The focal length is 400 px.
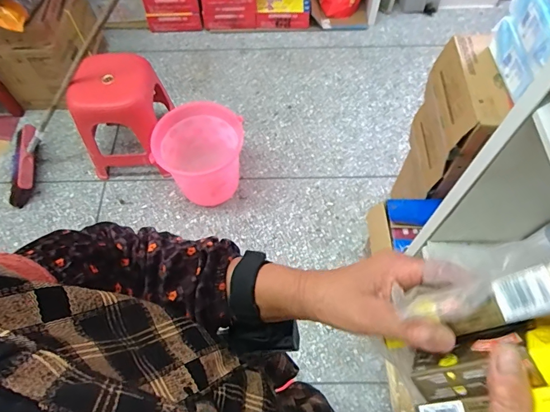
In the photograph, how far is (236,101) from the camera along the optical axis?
1935 millimetres

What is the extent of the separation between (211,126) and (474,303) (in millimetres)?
1367

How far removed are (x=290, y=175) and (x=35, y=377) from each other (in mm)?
1506

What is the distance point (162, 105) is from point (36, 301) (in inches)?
64.73

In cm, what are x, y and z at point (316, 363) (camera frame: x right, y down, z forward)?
(13.7, 52.6, 131.9)

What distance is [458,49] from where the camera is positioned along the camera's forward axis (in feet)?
3.132

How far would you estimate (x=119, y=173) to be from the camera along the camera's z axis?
5.507ft

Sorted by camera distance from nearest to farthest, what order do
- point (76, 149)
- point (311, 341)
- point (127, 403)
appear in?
point (127, 403)
point (311, 341)
point (76, 149)

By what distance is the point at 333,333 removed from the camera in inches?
53.05

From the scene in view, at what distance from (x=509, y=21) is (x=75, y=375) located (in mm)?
1051

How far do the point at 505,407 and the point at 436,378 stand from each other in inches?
2.01

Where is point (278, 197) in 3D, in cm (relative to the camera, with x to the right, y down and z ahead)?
(1.3, -3.3, 162.3)

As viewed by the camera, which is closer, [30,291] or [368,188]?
[30,291]

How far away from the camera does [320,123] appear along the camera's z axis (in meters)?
1.817

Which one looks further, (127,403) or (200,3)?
(200,3)

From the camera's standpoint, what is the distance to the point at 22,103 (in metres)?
1.798

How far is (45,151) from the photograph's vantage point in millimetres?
1697

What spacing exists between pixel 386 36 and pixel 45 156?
1737mm

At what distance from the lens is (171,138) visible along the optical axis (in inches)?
59.14

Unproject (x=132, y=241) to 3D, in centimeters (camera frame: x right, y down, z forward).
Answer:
(-13.3, 3.3, 37.1)

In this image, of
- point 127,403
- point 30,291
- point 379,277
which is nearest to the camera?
point 127,403

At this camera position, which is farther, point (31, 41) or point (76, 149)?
point (76, 149)

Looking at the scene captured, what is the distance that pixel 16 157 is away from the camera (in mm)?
1673
